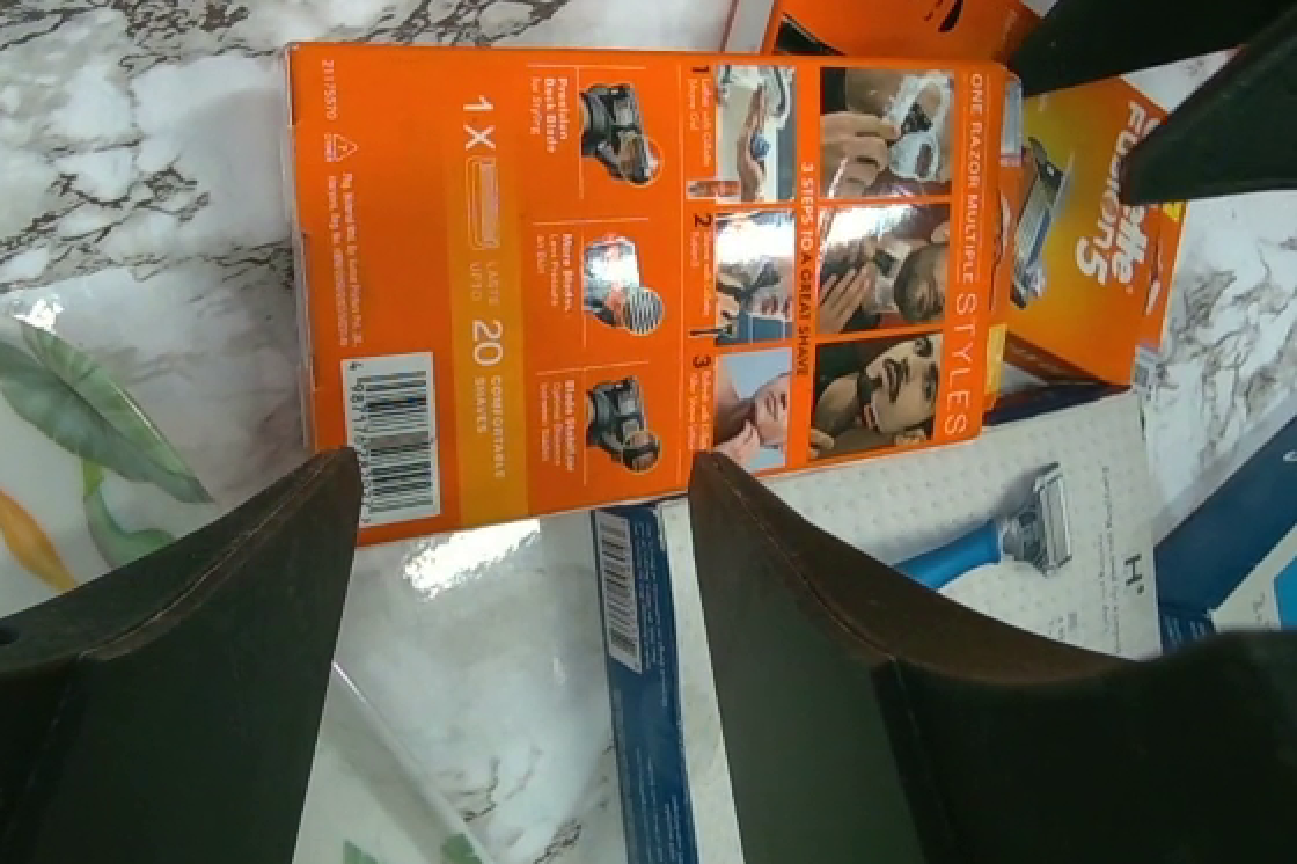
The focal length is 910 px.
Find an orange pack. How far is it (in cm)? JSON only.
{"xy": [589, 267], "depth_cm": 19.1}
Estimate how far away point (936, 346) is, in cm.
23.1
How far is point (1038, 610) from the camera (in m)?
0.26
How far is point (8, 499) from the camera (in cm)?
17.3
